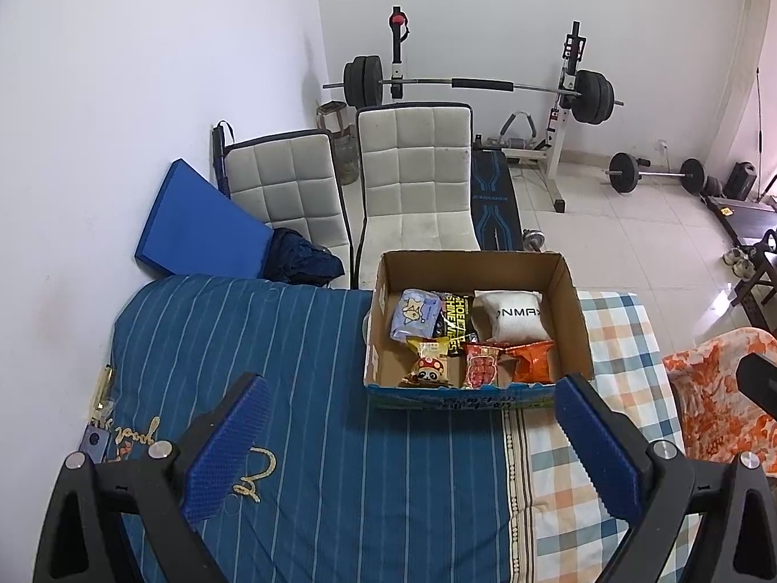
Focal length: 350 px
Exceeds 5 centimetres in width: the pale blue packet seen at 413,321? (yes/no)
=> Yes.
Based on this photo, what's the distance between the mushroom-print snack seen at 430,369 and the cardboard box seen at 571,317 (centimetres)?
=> They're about 24.8 centimetres apart.
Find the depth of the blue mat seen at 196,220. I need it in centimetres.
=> Looks like 80.0 centimetres.
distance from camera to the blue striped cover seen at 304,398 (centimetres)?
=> It's roughly 54.1 centimetres from the lens.
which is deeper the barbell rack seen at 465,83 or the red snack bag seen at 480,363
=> It's the barbell rack.
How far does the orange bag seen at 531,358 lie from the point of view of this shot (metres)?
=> 0.527 metres, roughly.
